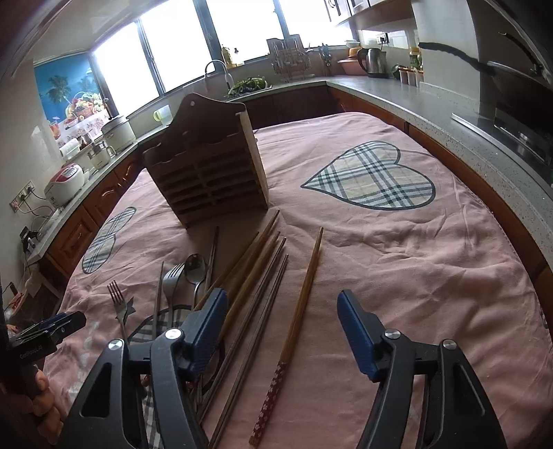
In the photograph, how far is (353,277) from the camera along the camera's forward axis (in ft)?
0.601

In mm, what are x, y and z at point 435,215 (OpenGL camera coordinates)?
(186, 26, -206)

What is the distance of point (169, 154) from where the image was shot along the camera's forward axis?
26.2 cm

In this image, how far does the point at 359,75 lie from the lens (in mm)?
1116

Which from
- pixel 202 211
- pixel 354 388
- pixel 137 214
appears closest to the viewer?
pixel 354 388

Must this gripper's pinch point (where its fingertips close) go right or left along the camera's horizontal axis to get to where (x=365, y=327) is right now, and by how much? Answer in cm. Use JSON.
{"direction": "right", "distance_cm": 3.4}

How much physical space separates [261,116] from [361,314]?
1.388 meters

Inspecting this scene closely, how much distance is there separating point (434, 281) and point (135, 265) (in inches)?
15.20

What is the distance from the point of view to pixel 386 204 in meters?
0.242

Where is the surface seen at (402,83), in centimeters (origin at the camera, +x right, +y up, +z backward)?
(61.3, 78.0, -73.3)

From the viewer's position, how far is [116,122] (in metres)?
1.139

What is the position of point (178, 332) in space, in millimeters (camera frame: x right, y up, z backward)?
(-42, -38, -73)

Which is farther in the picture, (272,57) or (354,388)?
(272,57)

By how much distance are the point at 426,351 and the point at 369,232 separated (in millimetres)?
167

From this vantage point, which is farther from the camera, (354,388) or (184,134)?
(184,134)

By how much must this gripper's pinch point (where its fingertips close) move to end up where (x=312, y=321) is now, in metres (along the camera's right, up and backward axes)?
(0.025, -0.034, -0.039)

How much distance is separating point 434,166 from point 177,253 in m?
0.422

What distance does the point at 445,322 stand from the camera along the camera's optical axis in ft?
0.411

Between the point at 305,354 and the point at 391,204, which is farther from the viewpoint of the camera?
the point at 391,204

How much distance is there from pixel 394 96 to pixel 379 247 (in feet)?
1.961

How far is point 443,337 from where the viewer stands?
11.8 centimetres

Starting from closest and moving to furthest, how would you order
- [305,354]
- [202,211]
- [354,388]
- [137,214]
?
[354,388] < [305,354] < [202,211] < [137,214]

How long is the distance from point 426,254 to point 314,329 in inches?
5.19

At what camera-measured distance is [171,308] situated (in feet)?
0.687

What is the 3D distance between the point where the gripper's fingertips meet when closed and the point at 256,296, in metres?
0.073

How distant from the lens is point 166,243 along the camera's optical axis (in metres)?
0.294

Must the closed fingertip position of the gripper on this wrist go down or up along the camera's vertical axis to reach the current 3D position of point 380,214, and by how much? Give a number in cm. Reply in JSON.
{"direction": "up", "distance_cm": 6.4}
